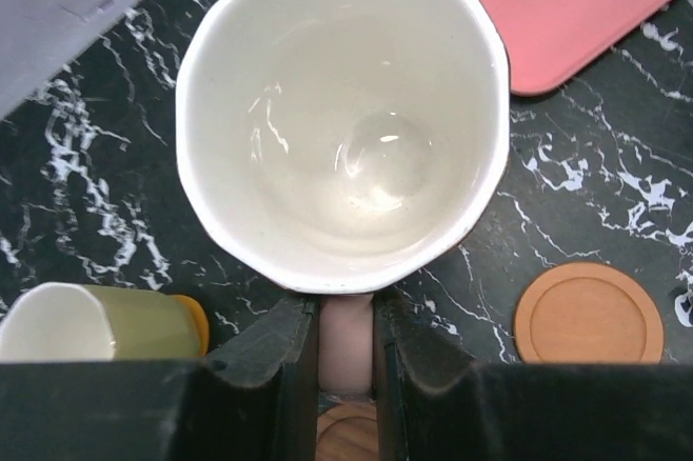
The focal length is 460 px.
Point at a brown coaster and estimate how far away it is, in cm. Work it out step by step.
Location: (587, 317)
Edge pixels: (516, 312), (657, 312)
Apparent size = 657 − 516 = 141 px
Physical size ≈ 8.6 cm
Depth = focal length × physical size / apparent size = 460 × 8.6 / 141 = 28.1 cm
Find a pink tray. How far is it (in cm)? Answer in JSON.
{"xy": [561, 11], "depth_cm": 33.8}
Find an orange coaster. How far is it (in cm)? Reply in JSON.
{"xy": [190, 303], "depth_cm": 36.5}
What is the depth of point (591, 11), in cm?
33.3
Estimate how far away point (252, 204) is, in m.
0.123
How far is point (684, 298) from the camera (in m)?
0.290
